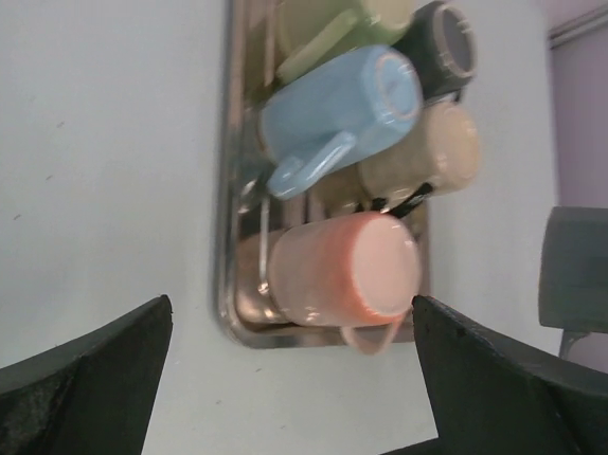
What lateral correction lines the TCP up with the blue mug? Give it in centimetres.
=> right: 3.9
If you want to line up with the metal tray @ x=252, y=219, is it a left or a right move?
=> left
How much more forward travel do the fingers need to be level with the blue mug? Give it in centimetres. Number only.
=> 17.4
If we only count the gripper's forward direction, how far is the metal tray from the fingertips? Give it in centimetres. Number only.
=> 15.5
